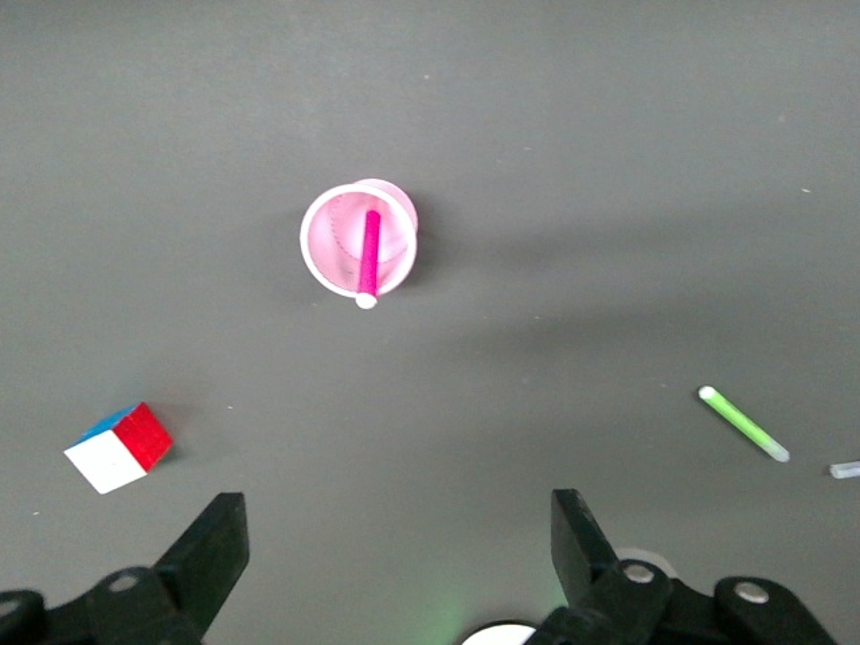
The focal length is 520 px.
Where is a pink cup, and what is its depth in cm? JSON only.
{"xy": [336, 235], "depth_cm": 49.8}
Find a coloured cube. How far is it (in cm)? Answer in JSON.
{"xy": [124, 446], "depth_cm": 52.3}
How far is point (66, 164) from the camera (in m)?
0.484
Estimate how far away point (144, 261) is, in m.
0.515
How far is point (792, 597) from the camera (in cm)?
9.4
